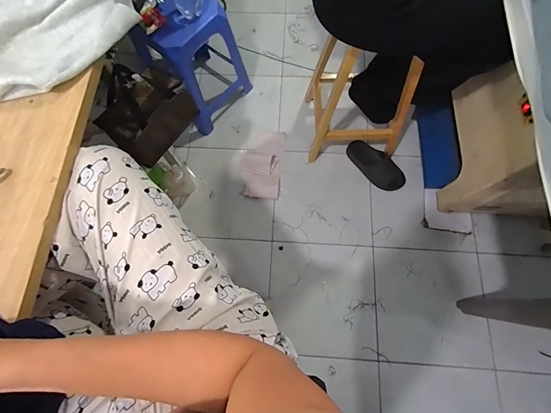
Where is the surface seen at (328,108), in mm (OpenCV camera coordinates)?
(181, -334, 1013)

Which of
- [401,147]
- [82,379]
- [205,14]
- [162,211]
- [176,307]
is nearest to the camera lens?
[82,379]

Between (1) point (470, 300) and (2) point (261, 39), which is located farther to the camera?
(2) point (261, 39)

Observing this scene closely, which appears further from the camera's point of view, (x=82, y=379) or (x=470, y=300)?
(x=470, y=300)

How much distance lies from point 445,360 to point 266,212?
840mm

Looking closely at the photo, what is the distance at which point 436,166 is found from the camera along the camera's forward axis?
119.5 centimetres

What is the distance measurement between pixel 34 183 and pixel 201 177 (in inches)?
33.62

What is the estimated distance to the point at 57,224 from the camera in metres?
0.48

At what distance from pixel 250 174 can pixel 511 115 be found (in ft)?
2.95

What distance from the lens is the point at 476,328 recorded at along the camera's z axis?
113.4cm

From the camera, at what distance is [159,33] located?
0.97 meters

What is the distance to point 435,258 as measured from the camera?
119.6 centimetres

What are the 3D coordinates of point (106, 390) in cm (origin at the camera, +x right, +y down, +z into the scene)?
(-15.4, 16.6, 28.8)

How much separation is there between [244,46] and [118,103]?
943 mm

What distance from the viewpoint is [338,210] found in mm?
1264

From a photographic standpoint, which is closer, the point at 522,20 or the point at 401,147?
the point at 522,20

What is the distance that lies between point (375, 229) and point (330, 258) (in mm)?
220

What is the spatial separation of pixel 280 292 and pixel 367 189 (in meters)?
0.54

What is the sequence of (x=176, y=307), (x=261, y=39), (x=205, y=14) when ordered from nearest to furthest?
1. (x=176, y=307)
2. (x=205, y=14)
3. (x=261, y=39)

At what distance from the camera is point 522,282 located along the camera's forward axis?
3.719ft

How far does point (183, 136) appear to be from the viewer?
133.9cm

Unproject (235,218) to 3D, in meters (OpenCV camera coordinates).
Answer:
(-0.165, 0.047, 1.277)

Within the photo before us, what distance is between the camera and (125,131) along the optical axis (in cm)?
73.2
